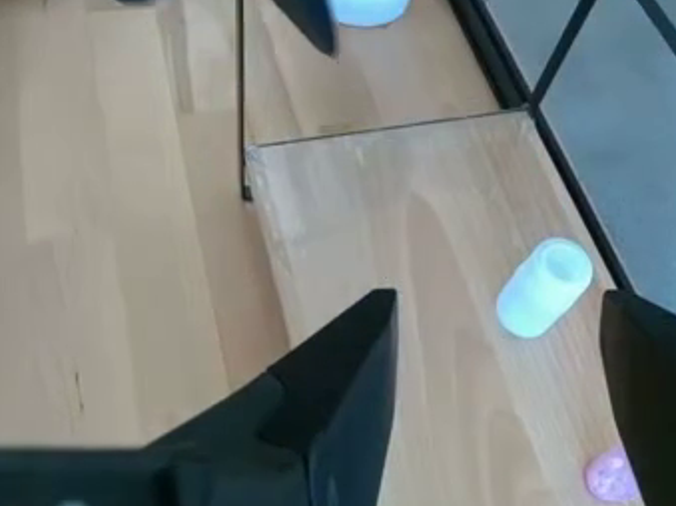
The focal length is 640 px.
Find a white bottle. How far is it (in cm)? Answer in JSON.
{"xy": [545, 285], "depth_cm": 32.6}
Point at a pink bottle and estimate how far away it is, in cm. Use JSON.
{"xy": [609, 475], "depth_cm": 31.8}
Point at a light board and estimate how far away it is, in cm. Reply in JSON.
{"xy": [393, 222], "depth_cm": 38.4}
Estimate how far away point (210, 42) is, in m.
0.49
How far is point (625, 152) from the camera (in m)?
1.75
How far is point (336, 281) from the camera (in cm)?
35.5
